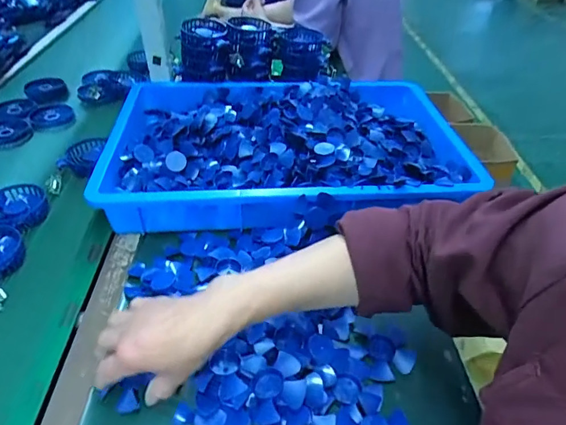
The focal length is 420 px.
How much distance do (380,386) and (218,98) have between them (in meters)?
0.64

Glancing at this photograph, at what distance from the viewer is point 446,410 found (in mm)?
428

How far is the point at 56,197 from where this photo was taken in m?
0.70

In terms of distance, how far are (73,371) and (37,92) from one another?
0.76 metres

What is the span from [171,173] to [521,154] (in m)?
1.83

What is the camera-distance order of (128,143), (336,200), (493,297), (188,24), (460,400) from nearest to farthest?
1. (493,297)
2. (460,400)
3. (336,200)
4. (128,143)
5. (188,24)

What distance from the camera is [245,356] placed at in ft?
1.44

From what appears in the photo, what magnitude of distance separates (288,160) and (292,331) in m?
0.26

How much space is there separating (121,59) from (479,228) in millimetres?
1061

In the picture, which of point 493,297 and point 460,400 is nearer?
point 493,297

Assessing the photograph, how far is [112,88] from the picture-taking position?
98.7cm

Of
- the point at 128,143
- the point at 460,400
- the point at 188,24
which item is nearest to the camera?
the point at 460,400

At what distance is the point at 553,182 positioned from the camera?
210.7 centimetres

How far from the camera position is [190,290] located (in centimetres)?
50.8

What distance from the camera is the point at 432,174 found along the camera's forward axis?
2.063 feet

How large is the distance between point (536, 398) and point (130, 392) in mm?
359

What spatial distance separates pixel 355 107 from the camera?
840 millimetres

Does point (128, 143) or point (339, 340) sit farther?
point (128, 143)

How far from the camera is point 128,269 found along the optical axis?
0.57 meters

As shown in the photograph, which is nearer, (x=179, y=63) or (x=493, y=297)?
(x=493, y=297)

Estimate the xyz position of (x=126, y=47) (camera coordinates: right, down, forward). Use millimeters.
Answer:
(-414, -438, 1121)

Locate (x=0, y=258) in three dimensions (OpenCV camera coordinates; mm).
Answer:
(-374, 62, 561)

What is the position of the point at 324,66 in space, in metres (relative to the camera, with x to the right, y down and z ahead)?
(0.091, -0.322, 0.931)
